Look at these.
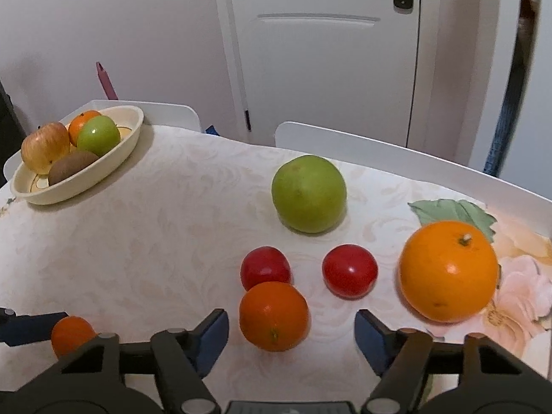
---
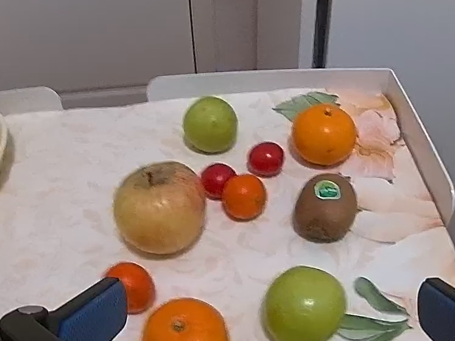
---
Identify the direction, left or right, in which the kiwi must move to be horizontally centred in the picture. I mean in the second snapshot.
left
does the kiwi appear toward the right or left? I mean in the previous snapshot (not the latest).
left
